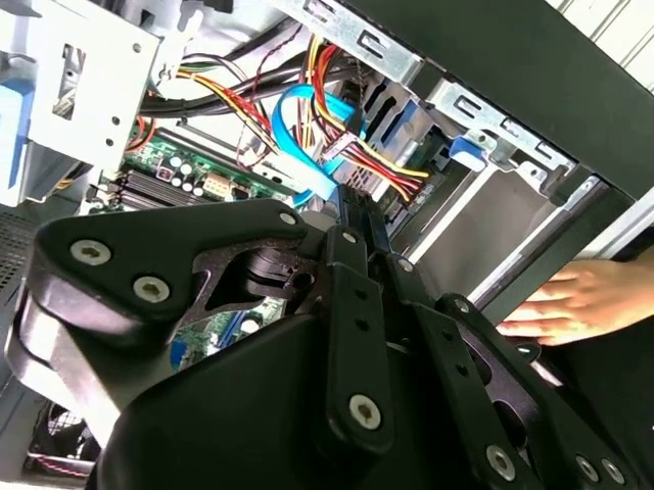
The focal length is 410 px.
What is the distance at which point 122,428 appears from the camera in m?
0.054

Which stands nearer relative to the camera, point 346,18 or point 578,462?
point 578,462

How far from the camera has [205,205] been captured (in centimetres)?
10.0

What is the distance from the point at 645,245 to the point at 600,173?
376 mm

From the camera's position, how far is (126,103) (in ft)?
0.511

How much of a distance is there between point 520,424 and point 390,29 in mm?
128

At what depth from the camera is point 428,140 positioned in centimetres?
19.8

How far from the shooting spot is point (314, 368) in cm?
7.7

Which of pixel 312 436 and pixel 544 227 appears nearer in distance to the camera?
pixel 312 436

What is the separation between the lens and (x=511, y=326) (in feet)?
1.543

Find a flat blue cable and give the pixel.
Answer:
(279, 129)

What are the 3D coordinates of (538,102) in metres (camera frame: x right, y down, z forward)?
(0.085, -0.057, 0.161)

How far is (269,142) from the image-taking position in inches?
10.34

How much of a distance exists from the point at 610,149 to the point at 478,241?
10.8 cm

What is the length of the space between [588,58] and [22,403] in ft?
1.528

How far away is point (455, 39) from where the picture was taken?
0.472 feet

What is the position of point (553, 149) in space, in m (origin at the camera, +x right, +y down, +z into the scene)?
(0.102, -0.042, 0.179)

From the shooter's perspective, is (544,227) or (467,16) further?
(544,227)
